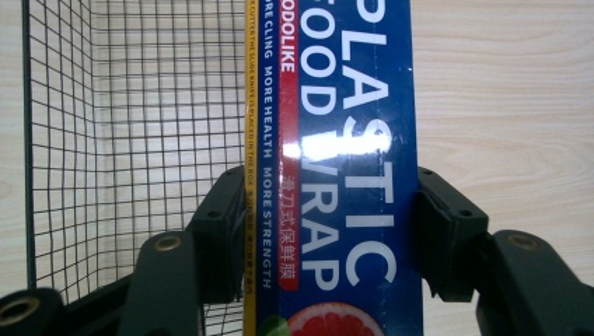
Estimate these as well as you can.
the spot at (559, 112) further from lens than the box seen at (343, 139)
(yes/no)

yes

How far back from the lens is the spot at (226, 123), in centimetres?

26.1 cm

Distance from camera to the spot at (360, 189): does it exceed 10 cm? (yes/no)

no

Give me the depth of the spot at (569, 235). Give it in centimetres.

30.1 cm

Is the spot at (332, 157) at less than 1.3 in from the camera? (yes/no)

no

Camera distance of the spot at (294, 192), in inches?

3.1 in

